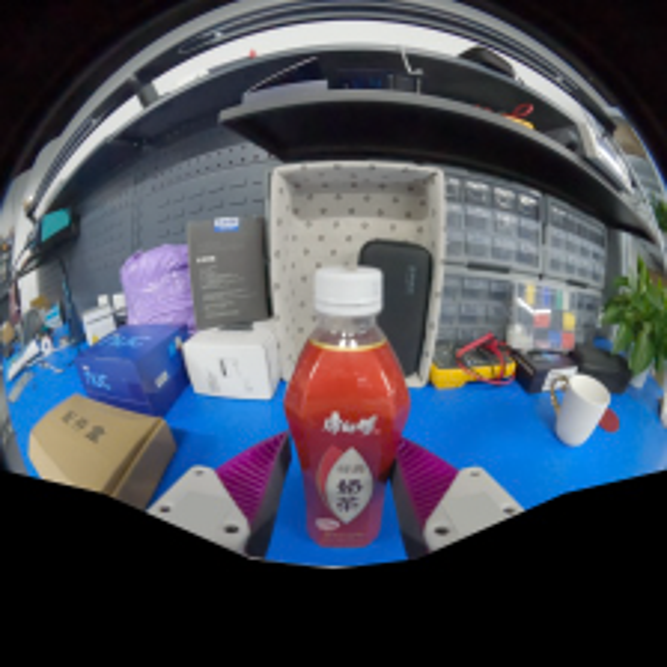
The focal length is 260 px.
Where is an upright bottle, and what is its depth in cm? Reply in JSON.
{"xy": [346, 418], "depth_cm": 11.0}
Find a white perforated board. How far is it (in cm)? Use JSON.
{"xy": [358, 215], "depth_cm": 40.8}
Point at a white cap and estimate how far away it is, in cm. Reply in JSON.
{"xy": [349, 293], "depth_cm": 10.8}
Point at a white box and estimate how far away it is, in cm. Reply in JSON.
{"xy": [227, 361], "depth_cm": 37.9}
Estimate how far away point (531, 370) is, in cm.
36.2
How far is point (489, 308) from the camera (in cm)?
45.6
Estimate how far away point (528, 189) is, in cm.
34.8
